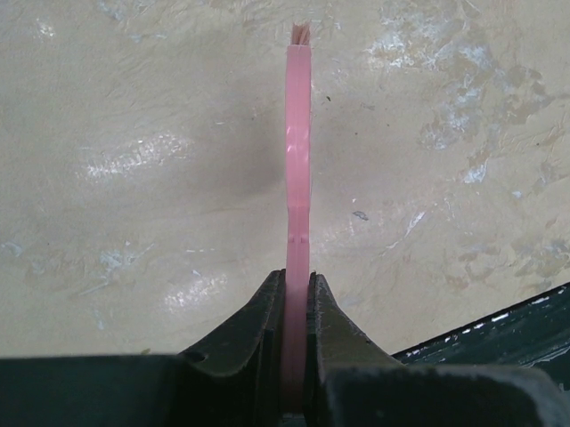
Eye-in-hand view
From the viewpoint of this photo, point (312, 28) is 29.7 cm away.
Point (421, 398) sits 3.0 cm from the camera.
The straight-line distance between point (312, 28) and point (45, 49) is 19.3 cm.
Point (114, 113) and point (372, 223) are 22.3 cm apart.
